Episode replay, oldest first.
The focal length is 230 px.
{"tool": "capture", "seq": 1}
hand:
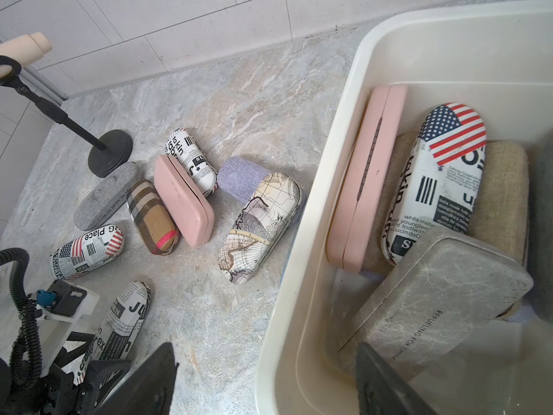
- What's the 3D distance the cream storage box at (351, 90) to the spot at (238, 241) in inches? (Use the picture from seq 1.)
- roughly 8.5 in
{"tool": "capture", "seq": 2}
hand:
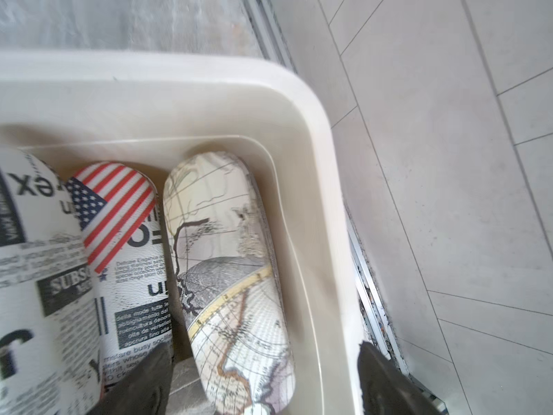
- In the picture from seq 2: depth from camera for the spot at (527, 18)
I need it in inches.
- 6.5 in.
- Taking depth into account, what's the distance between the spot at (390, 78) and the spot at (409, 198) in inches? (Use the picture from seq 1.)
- Straight line: 4.4 in.
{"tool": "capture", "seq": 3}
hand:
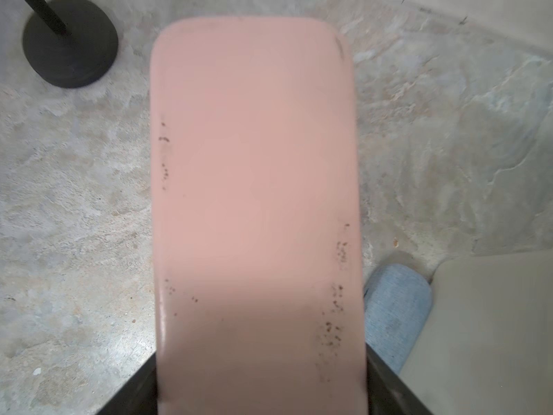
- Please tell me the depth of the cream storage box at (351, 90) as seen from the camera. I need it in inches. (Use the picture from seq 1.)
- 7.8 in.
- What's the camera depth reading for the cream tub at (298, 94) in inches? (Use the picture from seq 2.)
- The depth is 5.1 in.
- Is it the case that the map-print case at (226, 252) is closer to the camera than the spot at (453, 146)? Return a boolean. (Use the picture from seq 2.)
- True
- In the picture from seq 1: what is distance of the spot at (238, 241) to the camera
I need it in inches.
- Somewhere near 12.7 in.
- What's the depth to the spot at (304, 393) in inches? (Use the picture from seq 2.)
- Roughly 6.5 in from the viewpoint.
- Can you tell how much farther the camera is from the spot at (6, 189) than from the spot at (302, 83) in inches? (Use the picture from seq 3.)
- My estimate is 7.2 in.
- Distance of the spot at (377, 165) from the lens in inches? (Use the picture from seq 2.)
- Estimated at 11.9 in.
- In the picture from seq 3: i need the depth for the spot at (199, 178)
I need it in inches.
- Estimated at 3.2 in.
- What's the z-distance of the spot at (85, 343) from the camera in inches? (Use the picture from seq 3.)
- Depth: 9.8 in.
